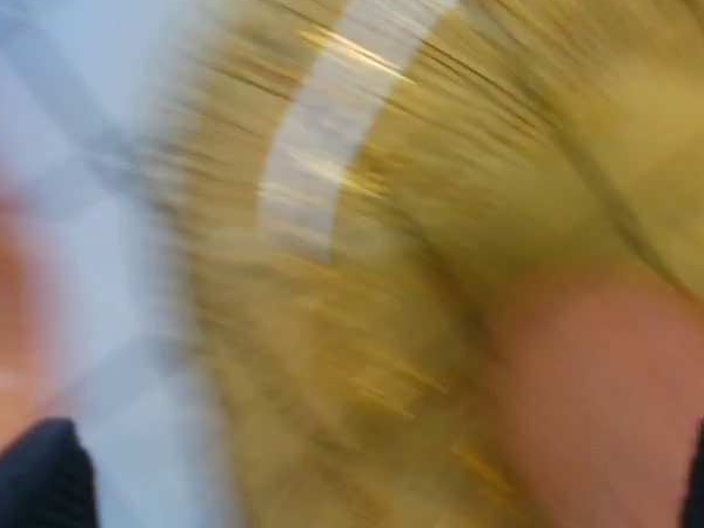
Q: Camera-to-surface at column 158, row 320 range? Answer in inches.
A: 9.6 inches
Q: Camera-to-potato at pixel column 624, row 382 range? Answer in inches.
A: 9.1 inches
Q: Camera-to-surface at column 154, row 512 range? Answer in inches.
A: 9.6 inches
